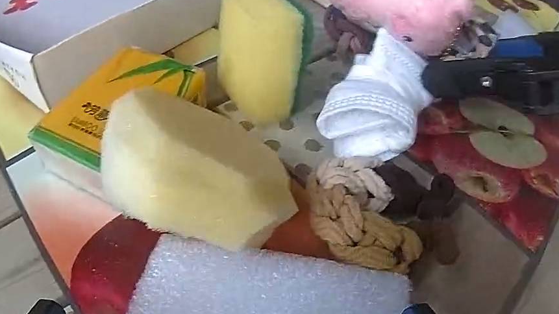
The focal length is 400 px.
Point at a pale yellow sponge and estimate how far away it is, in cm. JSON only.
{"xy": [192, 170], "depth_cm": 12.0}
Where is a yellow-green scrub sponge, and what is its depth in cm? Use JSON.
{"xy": [267, 54], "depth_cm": 16.0}
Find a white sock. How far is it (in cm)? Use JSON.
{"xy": [374, 99], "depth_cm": 14.6}
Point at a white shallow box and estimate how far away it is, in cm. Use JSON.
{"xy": [30, 60], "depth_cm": 15.6}
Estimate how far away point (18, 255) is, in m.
0.146
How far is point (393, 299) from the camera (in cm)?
12.1
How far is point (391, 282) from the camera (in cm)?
12.4
